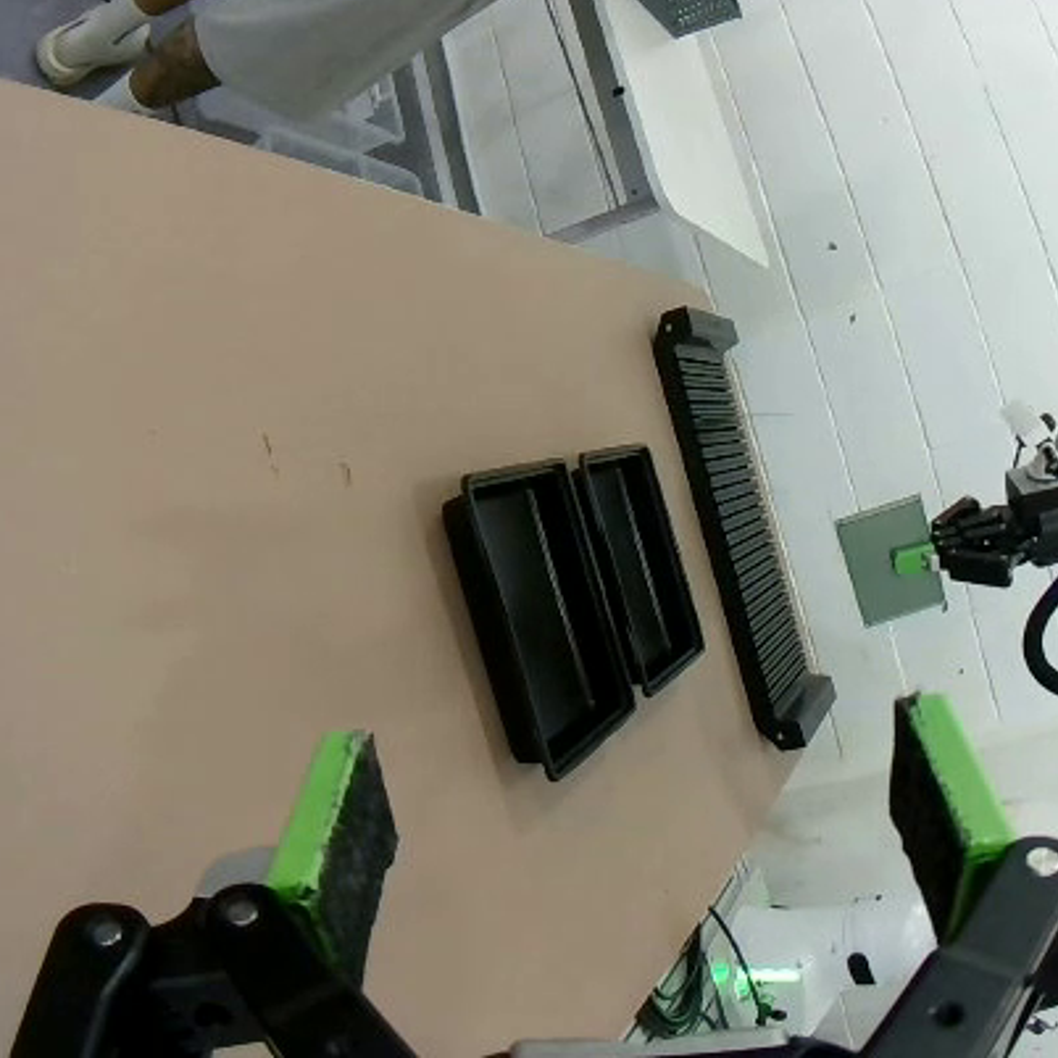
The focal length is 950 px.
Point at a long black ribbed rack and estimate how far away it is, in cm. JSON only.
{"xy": [788, 696], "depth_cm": 101.2}
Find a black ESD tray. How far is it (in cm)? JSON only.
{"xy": [514, 525], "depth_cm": 63.6}
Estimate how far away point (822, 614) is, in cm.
212.3
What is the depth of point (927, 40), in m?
1.97
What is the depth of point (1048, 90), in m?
1.88
